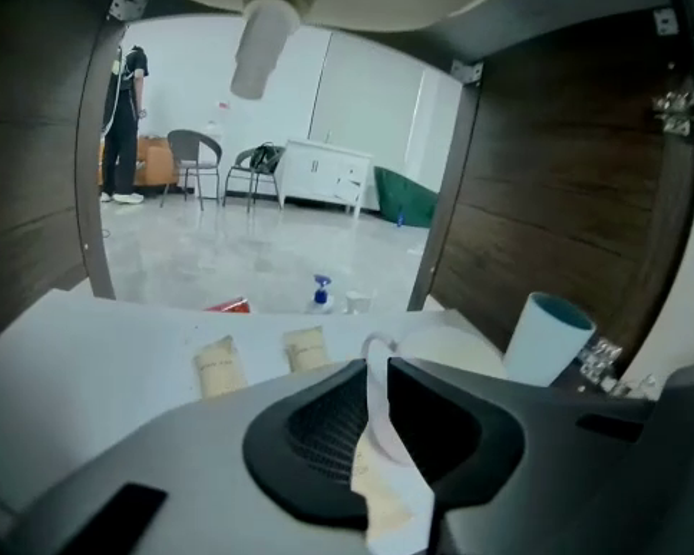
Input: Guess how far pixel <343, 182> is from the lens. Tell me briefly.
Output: 2388 mm, roughly.
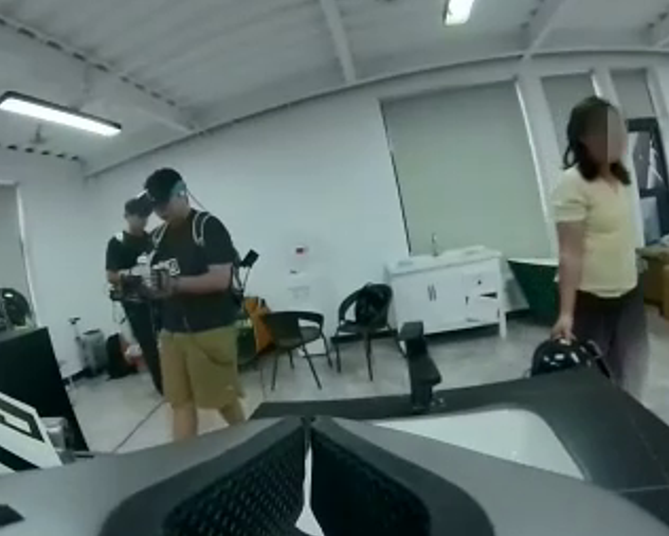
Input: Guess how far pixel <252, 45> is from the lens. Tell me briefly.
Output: 2258 mm, roughly.
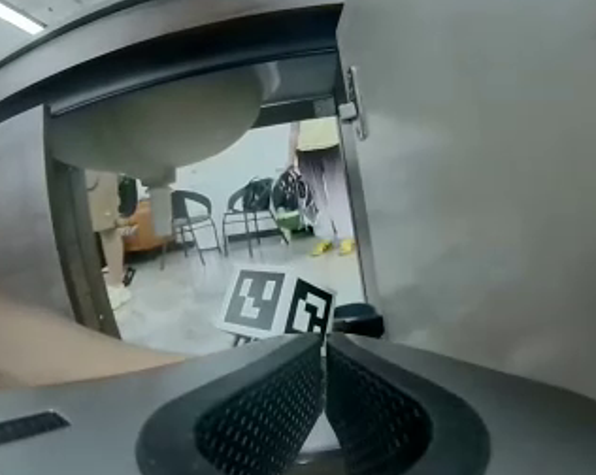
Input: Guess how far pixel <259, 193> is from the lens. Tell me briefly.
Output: 2665 mm, roughly.
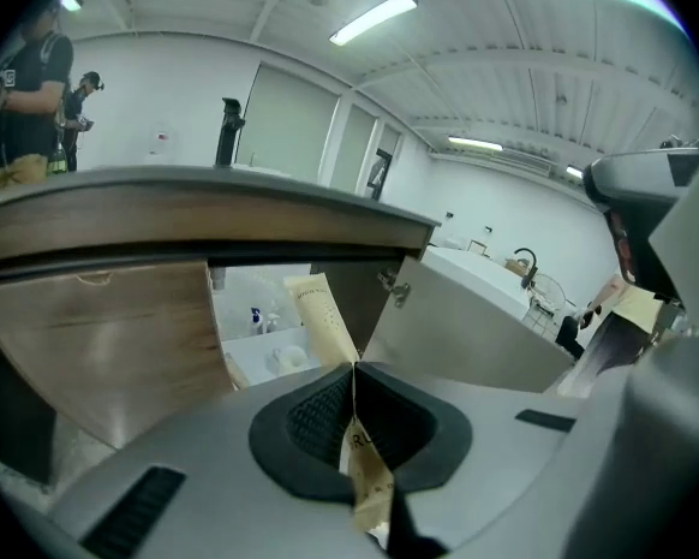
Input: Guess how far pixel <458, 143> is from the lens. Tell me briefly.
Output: 3482 mm, roughly.
